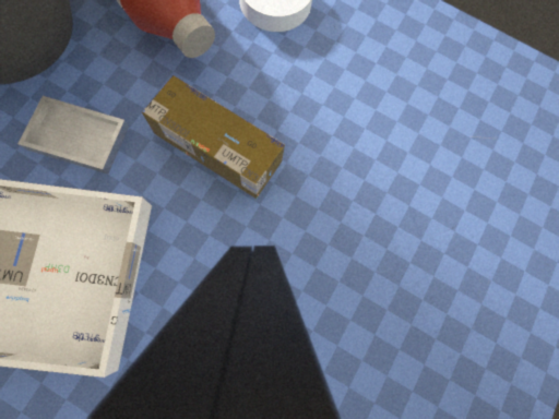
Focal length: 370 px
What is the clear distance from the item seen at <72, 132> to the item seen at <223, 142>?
2.1 centimeters.

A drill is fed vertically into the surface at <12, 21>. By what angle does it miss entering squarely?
85 degrees.

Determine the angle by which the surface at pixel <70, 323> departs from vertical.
90 degrees.

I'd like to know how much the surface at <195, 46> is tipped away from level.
90 degrees.

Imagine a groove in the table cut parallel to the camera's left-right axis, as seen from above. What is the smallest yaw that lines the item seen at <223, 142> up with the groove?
33 degrees.

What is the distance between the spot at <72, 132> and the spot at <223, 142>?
12.7 centimeters.

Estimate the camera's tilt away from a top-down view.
14 degrees.

